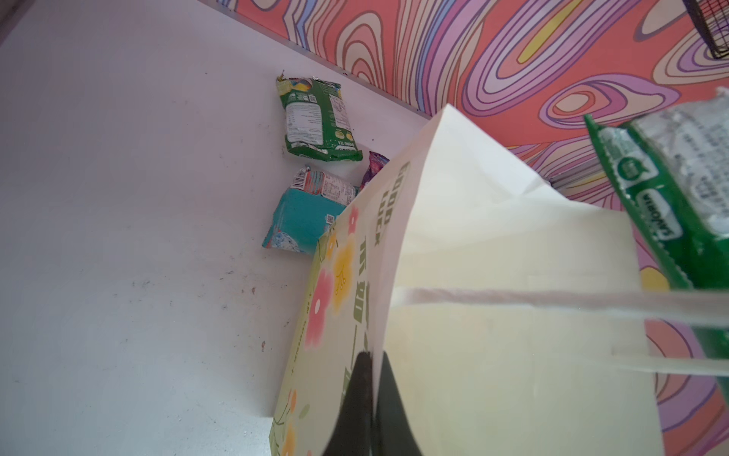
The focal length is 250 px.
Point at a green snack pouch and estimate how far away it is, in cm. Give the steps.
Pixel: (320, 138)
Opposite edges: (312, 78), (326, 161)
Span in the image = sqrt((326 - 312)**2 + (161 - 78)**2) = 84 px
Real span ~ 13.7 cm
Distance = focal length * real span / span in the image = 250 * 13.7 / 84 = 40.8 cm
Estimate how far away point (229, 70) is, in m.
0.397
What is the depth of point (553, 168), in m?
0.793
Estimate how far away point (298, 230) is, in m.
0.329
